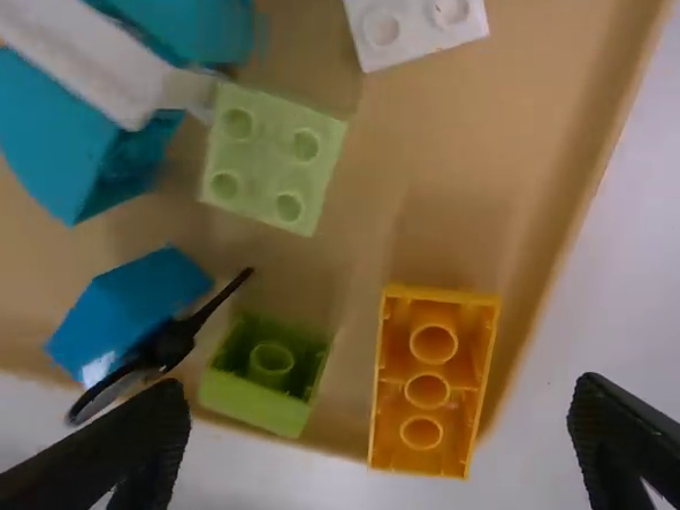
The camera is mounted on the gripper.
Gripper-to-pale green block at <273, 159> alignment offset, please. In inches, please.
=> 1.0 to the left; 1.7 up
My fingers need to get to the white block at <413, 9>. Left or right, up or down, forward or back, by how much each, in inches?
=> 0.3 to the right; 2.9 up; 1.9 forward
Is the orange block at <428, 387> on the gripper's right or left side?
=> right
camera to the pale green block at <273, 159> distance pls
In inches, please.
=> 4.3
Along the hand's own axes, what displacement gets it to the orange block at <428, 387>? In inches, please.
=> 0.6 to the right; 1.0 down; 1.1 forward
